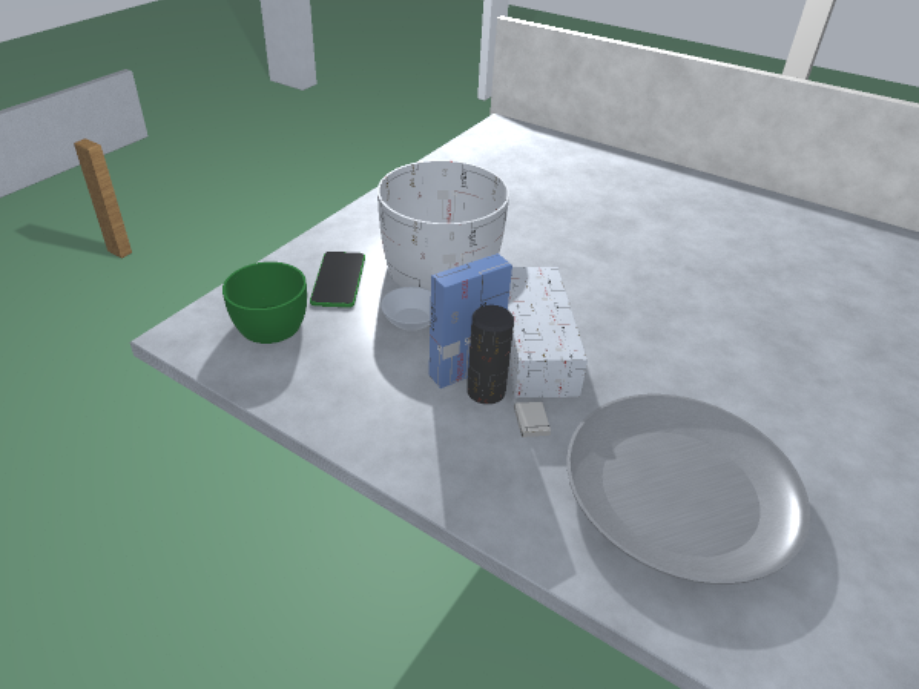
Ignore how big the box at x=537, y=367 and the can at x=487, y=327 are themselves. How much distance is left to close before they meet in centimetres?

1.1

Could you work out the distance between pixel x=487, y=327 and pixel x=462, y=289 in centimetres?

5.8

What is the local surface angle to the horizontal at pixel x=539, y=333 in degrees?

0

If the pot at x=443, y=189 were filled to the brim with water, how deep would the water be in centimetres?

14.2

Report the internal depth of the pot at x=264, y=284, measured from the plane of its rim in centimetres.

7.1

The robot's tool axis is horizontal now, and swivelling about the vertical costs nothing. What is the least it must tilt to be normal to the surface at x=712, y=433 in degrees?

71

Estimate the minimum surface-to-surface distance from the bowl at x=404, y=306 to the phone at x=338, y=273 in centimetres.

5.6

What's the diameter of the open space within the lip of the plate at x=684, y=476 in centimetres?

26.5

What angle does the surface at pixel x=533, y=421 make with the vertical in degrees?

90

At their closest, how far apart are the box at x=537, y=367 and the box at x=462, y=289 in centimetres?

0.9

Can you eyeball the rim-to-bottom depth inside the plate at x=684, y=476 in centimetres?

2.4

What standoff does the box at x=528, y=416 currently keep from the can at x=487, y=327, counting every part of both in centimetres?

1.9

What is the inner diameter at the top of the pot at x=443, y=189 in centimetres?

20.0

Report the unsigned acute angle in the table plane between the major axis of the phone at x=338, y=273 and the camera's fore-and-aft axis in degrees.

1

